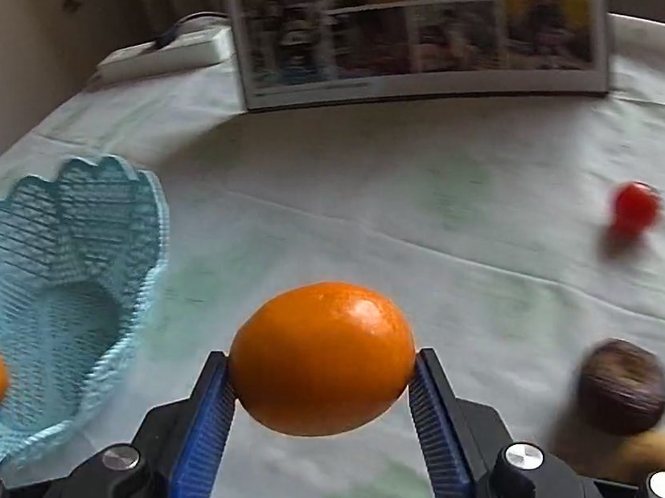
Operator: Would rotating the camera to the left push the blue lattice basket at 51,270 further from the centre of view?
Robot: no
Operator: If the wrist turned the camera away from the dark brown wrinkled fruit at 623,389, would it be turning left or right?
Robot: left
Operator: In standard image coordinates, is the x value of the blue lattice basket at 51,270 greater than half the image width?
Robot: no
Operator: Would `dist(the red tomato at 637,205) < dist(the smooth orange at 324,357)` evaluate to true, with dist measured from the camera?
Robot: no
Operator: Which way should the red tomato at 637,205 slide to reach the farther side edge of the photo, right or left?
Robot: left
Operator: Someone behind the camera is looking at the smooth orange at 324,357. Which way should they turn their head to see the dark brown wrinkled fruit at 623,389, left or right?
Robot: right
